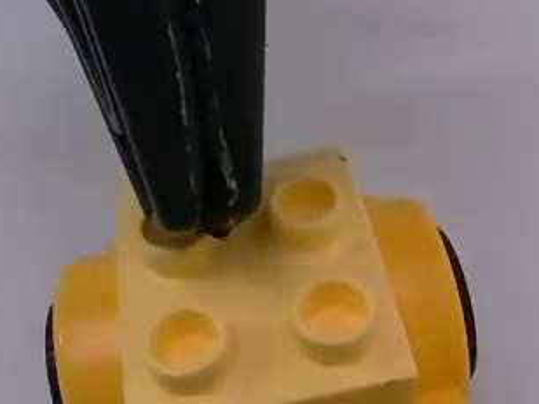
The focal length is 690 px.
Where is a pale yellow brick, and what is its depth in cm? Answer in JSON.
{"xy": [259, 331], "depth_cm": 8.0}
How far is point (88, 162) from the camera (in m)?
0.153
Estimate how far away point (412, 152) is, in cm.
15.0
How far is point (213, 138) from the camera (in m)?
0.071
